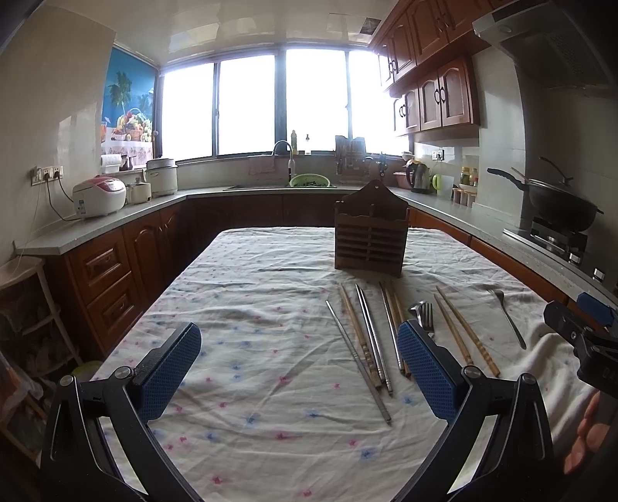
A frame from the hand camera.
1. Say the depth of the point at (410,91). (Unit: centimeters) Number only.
140.1
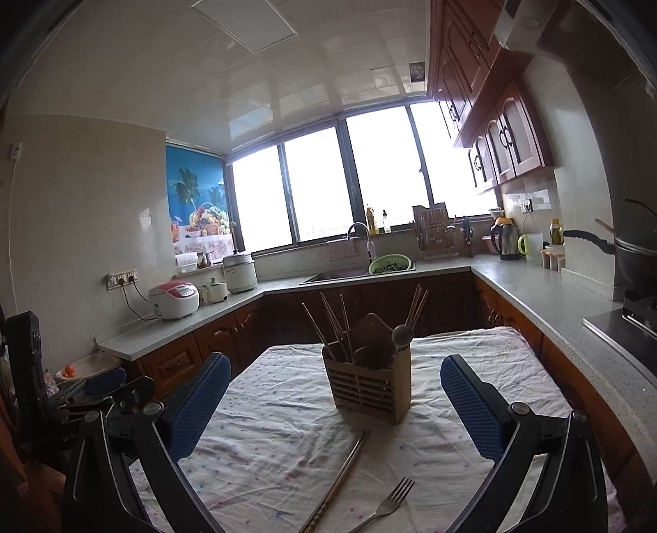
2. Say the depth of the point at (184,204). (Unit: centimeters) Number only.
189.2
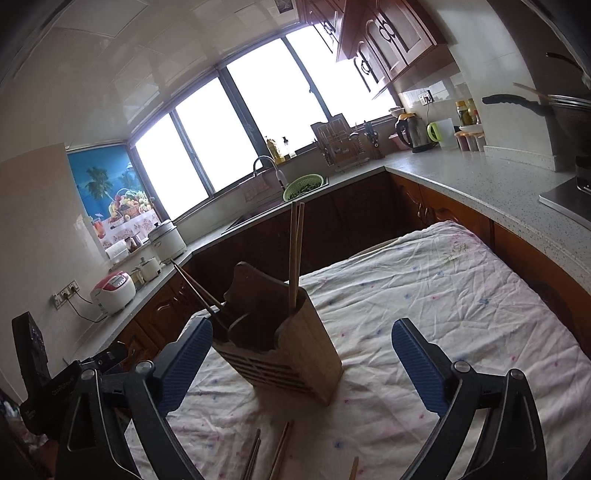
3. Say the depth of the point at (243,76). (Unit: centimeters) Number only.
171.7
